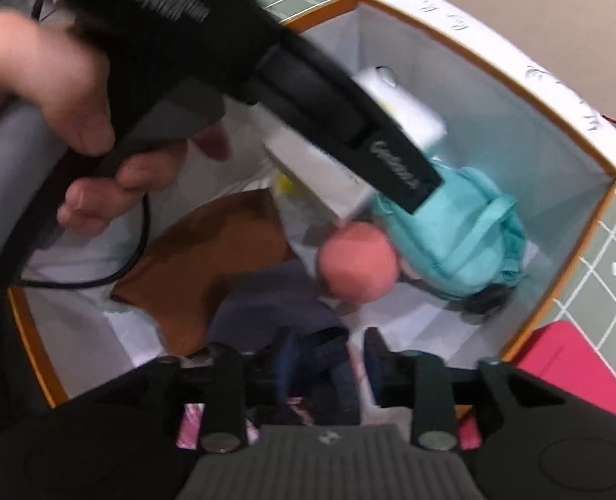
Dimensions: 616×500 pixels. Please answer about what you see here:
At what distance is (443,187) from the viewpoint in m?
0.226

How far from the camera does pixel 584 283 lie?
0.756 ft

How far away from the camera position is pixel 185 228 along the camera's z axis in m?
0.245

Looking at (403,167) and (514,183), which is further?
(514,183)

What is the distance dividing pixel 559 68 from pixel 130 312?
0.524 m

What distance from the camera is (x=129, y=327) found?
24.9 cm

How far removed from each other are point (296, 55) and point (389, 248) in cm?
13.3

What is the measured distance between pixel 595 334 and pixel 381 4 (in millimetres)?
287

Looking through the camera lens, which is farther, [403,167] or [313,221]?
[313,221]

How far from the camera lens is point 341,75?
0.102 metres

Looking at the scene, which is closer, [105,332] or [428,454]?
[428,454]

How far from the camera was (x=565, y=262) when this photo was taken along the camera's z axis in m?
0.139

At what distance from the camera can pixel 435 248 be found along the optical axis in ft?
0.647

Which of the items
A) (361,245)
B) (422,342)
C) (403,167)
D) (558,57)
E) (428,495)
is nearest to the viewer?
(428,495)

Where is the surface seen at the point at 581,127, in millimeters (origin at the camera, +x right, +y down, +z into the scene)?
(279, -128, 286)

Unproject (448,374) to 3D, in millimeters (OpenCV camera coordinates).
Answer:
(36, 33, 87)

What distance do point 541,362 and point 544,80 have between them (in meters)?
0.352

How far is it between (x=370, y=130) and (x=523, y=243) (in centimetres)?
17.6

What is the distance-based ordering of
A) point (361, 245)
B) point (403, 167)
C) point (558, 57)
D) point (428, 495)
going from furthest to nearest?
1. point (558, 57)
2. point (361, 245)
3. point (403, 167)
4. point (428, 495)

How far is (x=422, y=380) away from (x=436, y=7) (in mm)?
462

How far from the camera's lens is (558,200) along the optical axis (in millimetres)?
187

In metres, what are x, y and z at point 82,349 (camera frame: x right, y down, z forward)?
(-0.140, 0.061, 0.191)

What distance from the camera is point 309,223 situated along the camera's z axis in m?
0.265
